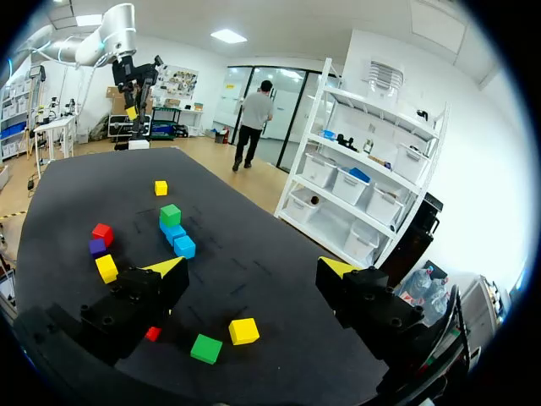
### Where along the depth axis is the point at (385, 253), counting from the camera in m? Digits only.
1.16

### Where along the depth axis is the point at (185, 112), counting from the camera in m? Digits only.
3.72

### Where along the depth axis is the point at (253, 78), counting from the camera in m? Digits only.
3.54

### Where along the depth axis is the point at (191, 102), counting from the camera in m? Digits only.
3.67

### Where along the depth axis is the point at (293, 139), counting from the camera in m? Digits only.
3.39

